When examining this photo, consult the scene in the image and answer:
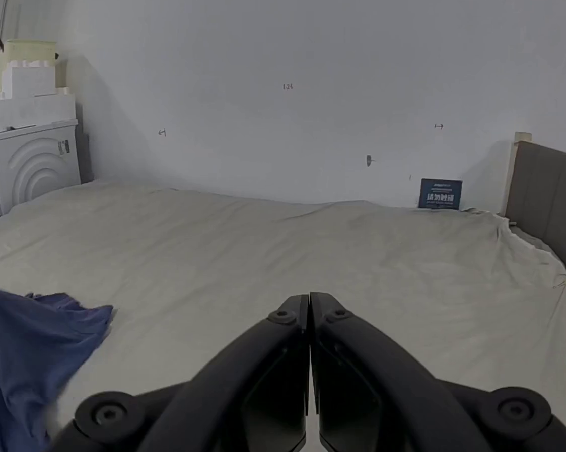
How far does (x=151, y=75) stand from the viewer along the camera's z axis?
1194mm

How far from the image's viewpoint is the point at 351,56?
36.86 inches

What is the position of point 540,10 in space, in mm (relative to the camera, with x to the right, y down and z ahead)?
(1061, -842, 597)

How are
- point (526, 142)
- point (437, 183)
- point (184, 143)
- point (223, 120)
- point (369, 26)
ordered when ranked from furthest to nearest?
point (184, 143), point (223, 120), point (437, 183), point (369, 26), point (526, 142)

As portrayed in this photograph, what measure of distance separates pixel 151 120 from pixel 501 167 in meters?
1.646

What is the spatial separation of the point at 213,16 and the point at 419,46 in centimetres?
89.2

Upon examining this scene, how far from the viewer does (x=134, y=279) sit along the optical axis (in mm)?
625

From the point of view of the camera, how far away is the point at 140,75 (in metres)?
1.210

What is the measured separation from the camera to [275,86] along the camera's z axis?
3.492 ft

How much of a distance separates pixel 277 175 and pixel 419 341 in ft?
3.000

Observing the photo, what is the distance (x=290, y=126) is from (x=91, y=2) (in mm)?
1529

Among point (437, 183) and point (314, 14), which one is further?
point (437, 183)

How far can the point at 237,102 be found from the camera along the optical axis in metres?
1.134

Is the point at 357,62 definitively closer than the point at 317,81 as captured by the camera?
Yes

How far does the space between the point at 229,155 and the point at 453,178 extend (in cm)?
96.9

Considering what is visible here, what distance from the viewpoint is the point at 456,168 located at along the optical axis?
3.264 ft

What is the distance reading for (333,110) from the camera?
3.423 ft

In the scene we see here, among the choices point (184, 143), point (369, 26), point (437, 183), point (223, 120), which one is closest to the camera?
point (369, 26)

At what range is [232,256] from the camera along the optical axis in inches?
29.54

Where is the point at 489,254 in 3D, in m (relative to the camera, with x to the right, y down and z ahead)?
(0.557, 0.103, 0.649)

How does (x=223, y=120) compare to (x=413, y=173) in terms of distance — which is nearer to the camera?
(x=413, y=173)

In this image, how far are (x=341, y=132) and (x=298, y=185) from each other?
0.947 ft

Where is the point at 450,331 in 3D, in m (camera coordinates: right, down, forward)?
(0.299, 0.208, 0.451)
